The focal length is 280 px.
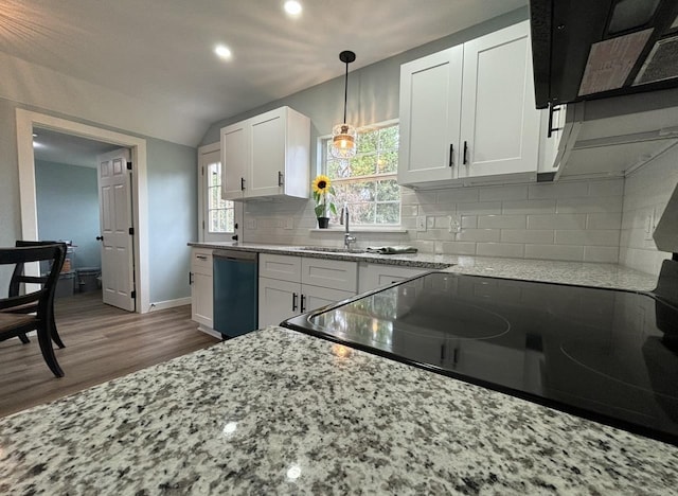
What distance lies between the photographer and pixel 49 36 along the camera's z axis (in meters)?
2.34

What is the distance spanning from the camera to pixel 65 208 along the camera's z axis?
18.5 feet

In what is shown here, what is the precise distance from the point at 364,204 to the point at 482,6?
5.30 ft

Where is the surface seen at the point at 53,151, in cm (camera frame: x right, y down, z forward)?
(-480, -163, 475)

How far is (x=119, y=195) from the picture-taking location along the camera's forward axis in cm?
389

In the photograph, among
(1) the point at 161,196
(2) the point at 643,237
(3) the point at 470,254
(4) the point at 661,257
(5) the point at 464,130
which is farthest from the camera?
(1) the point at 161,196

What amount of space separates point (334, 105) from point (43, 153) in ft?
18.0

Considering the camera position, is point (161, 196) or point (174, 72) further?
point (161, 196)

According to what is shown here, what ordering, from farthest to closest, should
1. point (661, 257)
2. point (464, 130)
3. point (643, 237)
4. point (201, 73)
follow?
point (201, 73) → point (464, 130) → point (643, 237) → point (661, 257)

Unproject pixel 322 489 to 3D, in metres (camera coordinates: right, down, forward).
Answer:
(-0.01, 0.17, 0.20)

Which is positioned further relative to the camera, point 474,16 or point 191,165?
point 191,165

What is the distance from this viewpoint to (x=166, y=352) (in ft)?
8.54

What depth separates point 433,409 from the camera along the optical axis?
301 millimetres

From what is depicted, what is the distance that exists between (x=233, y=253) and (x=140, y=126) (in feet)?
8.17

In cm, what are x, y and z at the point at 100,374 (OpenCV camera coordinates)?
(-183, 97, 217)

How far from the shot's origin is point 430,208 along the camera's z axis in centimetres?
226

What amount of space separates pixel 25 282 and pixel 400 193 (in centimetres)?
355

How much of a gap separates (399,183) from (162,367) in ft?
6.23

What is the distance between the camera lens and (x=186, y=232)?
4301 millimetres

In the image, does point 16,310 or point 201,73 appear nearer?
point 16,310

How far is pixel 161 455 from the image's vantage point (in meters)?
0.23

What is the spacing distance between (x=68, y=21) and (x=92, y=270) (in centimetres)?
443

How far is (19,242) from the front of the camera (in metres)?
2.52
